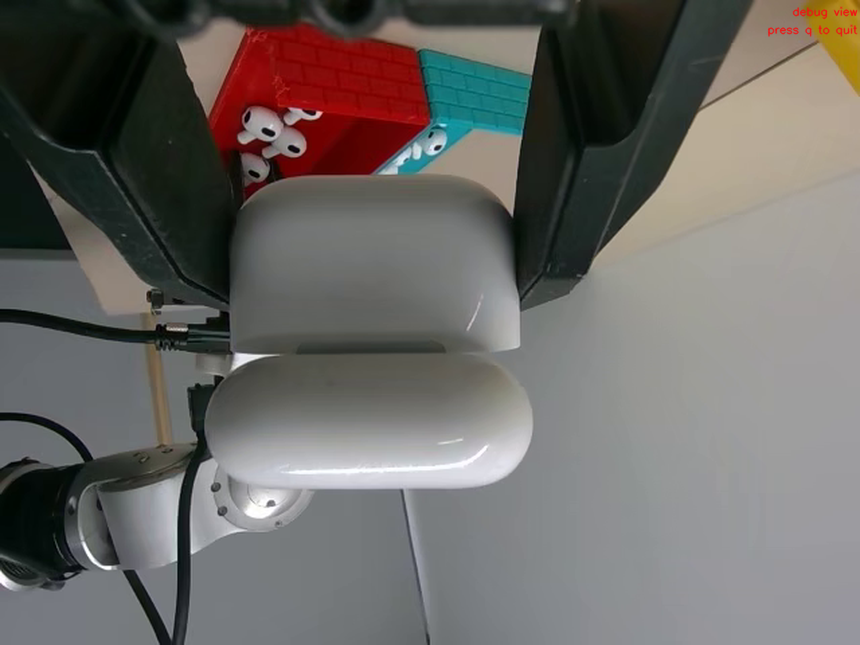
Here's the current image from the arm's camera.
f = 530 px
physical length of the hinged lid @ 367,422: 48 mm
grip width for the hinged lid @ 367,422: 20 mm
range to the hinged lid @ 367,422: 74 mm
